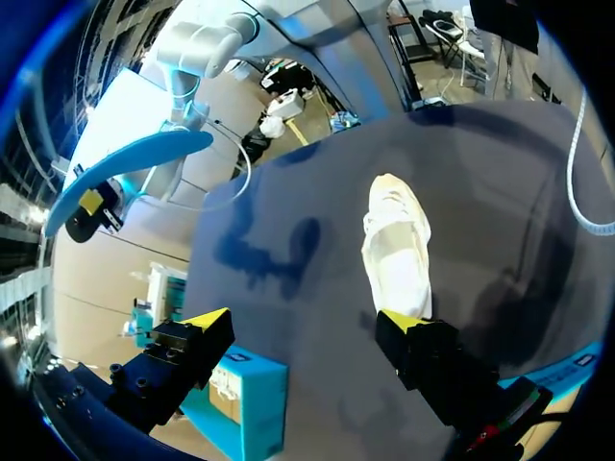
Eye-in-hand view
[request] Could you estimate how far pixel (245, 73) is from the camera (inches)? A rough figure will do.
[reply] 81
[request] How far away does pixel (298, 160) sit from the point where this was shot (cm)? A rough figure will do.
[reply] 62
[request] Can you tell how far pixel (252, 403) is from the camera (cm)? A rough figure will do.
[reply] 30
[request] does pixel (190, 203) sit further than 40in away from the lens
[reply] Yes
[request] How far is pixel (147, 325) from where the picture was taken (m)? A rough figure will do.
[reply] 1.18
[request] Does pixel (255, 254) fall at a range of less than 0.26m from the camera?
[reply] No
